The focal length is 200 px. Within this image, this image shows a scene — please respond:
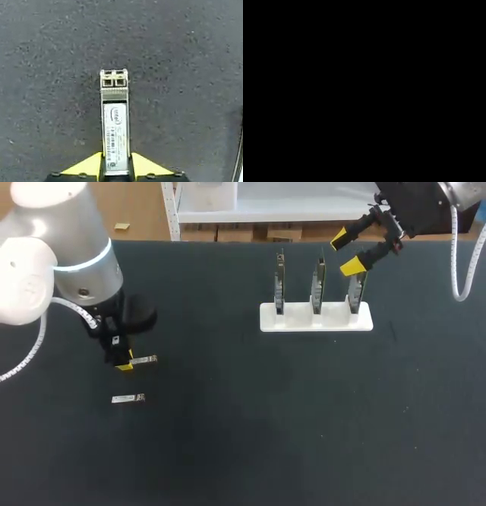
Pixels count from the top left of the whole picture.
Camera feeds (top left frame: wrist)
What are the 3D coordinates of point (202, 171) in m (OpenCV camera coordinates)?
(0.050, 0.050, 0.107)

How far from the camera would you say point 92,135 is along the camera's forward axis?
10.7 cm

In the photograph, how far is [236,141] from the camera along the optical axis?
10.8 centimetres

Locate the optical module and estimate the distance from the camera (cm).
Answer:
(113, 113), 10.1 cm

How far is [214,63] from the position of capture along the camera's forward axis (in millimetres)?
109

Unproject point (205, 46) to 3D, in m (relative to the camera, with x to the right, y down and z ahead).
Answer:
(0.051, -0.026, 0.109)

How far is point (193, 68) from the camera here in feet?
0.36

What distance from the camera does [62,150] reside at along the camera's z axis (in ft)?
0.35

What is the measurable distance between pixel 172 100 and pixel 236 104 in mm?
43

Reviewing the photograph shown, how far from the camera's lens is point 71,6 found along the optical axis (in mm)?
108

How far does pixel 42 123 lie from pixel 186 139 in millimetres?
83

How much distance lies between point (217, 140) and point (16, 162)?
0.12 meters

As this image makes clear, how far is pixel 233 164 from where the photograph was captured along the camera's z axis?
0.354 ft

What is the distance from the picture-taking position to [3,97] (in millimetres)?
106

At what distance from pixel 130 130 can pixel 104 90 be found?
0.03 metres
